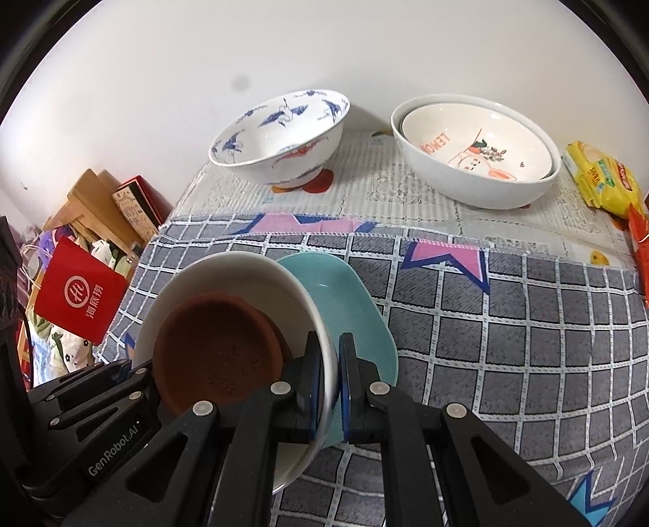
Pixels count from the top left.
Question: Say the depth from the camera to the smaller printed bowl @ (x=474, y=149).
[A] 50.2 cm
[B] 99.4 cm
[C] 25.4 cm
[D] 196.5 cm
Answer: [C] 25.4 cm

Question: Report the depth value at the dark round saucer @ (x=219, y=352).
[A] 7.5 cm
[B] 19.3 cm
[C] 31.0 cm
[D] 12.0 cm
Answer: [D] 12.0 cm

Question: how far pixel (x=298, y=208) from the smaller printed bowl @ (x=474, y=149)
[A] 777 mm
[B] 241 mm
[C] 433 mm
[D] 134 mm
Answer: [B] 241 mm

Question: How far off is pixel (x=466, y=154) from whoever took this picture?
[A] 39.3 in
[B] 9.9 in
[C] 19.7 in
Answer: [B] 9.9 in

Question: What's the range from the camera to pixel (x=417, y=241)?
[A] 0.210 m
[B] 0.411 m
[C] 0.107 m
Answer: [A] 0.210 m

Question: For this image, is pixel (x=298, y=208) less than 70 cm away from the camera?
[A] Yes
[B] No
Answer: [A] Yes

